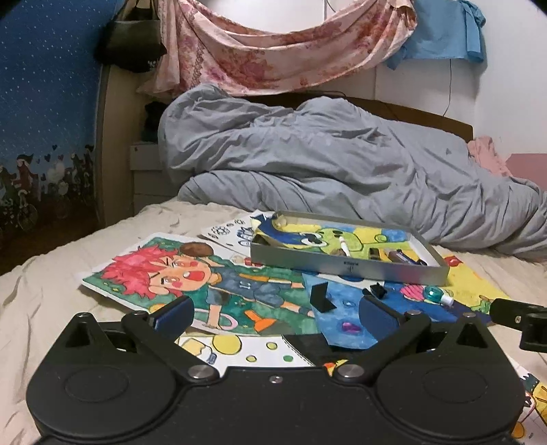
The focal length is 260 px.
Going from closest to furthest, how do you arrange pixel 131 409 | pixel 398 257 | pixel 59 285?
pixel 131 409, pixel 59 285, pixel 398 257

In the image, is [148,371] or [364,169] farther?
[364,169]

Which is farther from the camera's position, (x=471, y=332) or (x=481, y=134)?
(x=481, y=134)

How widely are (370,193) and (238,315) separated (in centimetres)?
51.4

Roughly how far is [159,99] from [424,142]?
4.203ft

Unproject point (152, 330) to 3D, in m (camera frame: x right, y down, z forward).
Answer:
(-0.044, 0.033, 0.079)

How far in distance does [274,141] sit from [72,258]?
2.025ft

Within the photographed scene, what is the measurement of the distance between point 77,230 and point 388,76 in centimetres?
182.0

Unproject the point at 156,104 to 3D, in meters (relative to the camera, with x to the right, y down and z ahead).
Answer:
(-0.636, -0.697, 1.115)

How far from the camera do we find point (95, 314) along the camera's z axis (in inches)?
9.23

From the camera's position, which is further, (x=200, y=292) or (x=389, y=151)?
(x=389, y=151)

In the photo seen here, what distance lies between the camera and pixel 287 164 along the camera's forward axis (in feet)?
2.324

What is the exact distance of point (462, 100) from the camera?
114.1cm

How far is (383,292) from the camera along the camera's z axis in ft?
1.126

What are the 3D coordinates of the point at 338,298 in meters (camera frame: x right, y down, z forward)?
(0.085, 0.086, 0.344)

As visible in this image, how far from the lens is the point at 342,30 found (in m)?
1.010

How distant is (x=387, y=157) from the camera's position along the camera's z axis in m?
0.691

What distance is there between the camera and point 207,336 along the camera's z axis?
242 mm

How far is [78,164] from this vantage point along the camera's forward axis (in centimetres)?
78.9

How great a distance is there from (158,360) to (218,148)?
0.812 meters

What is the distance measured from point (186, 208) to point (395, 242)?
56.5 cm

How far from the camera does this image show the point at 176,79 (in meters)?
1.009

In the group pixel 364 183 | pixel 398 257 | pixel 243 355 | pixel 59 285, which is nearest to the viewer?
pixel 243 355
